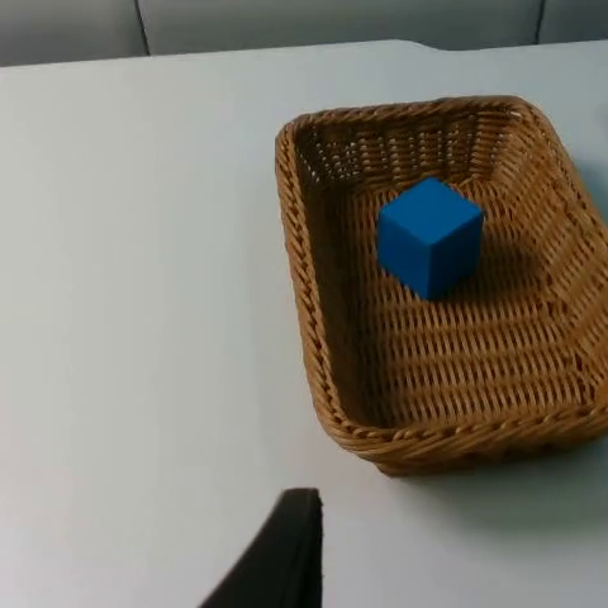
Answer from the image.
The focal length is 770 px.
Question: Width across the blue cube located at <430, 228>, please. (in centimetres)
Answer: It's about 7.5 cm across.

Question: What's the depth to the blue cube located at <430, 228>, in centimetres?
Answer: 49.1 cm from the camera.

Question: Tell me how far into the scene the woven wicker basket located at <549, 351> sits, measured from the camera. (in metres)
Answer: 0.495 m or so.

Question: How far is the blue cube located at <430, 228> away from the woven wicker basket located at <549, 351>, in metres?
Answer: Around 0.109 m.

